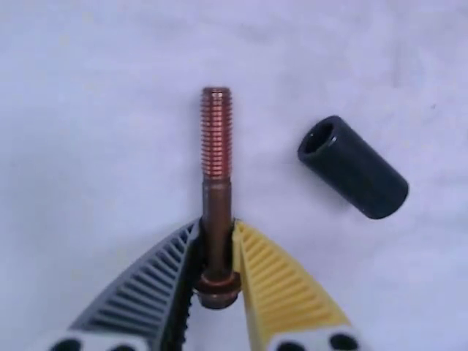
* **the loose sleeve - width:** 0.019 metres
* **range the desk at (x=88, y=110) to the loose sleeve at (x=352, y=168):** 0.090 metres
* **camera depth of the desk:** 0.110 metres
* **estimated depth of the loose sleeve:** 0.109 metres
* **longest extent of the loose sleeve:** 0.041 metres
